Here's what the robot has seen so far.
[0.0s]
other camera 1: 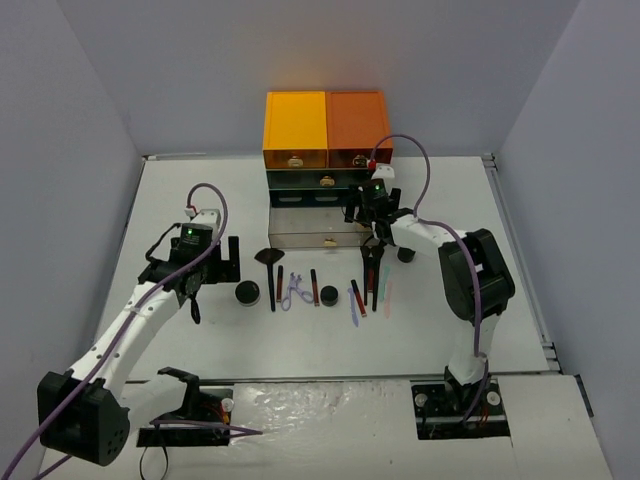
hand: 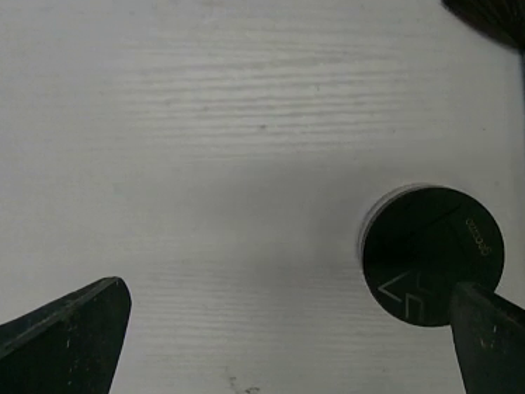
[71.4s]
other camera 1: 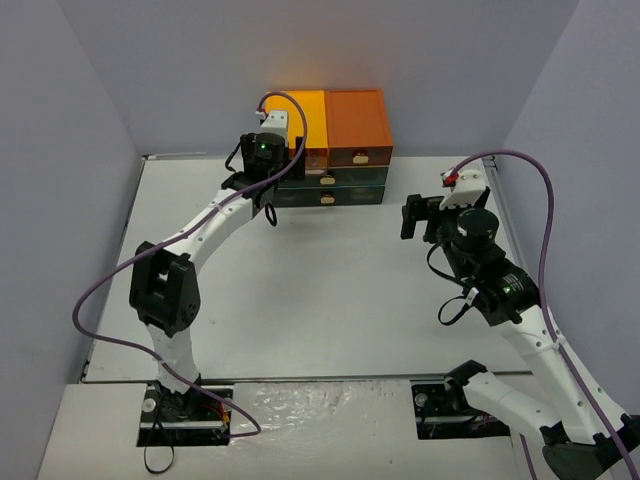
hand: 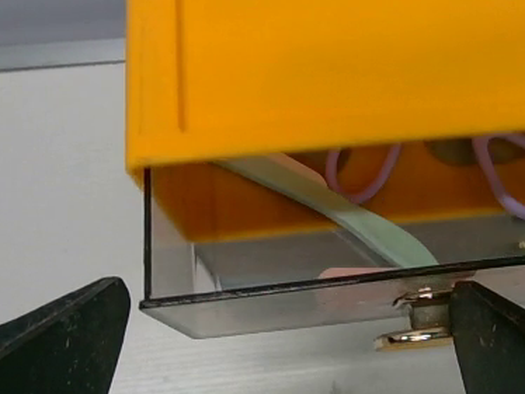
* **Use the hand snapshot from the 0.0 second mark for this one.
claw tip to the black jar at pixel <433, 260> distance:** 10.4 centimetres
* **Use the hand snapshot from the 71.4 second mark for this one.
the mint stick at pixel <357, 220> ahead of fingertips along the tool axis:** 4.8 centimetres
